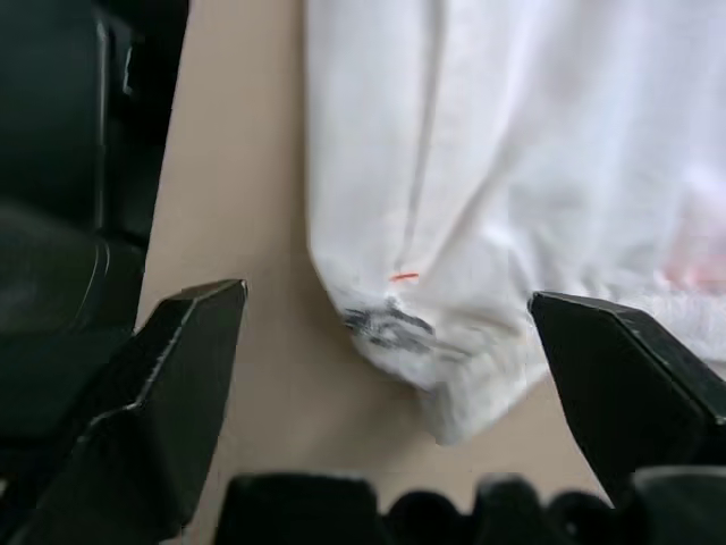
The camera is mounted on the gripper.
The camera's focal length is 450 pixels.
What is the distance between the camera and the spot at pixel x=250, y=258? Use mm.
125 millimeters.
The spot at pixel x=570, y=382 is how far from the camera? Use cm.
8.6 centimeters.
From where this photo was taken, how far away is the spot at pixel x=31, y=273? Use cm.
26.2 centimeters.
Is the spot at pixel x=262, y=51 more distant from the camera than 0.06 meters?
Yes.
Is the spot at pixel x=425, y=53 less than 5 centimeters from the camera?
No.
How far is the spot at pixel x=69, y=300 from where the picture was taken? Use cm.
28.0 centimeters.
